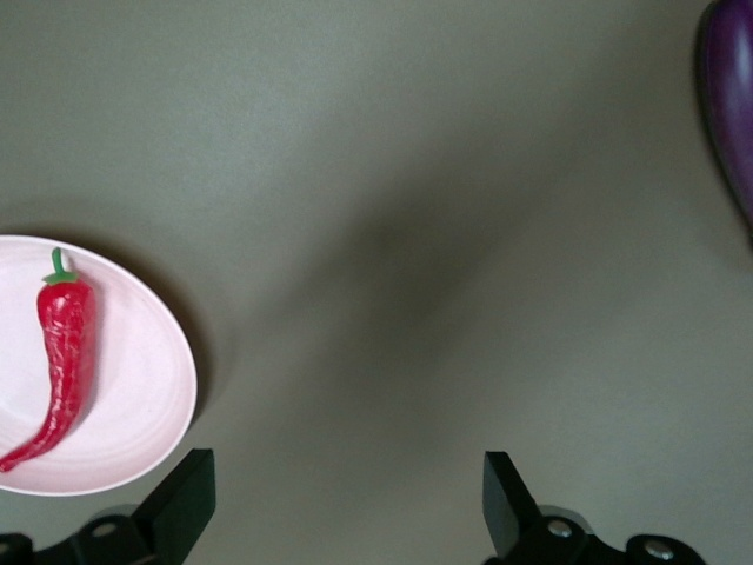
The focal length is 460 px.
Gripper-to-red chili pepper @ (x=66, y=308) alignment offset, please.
192 mm left, 37 mm up
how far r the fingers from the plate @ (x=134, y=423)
approx. 259 mm
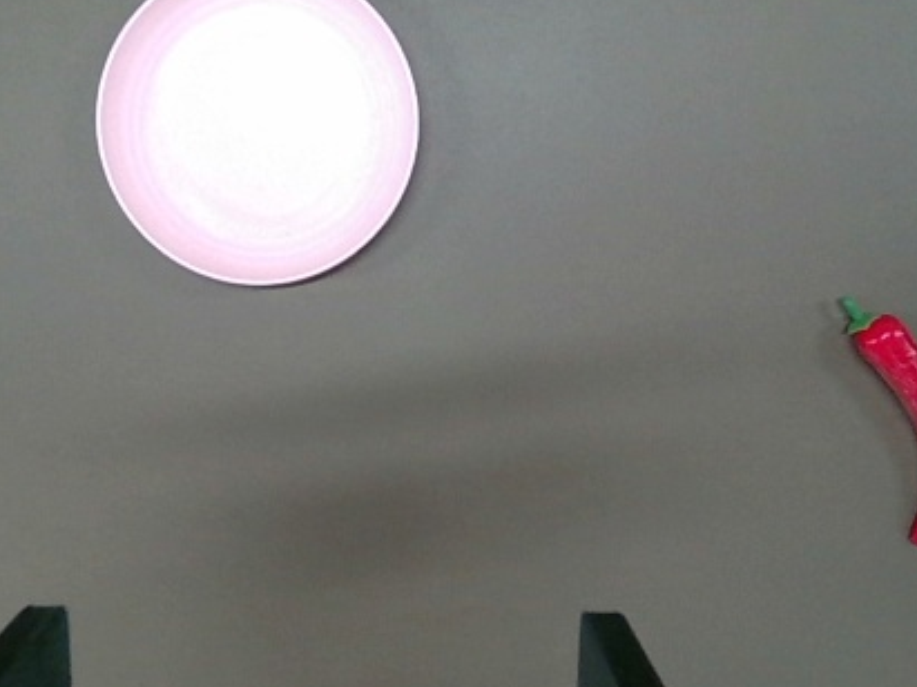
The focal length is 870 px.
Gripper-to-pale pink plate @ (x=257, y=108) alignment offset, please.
68 mm left, 150 mm up
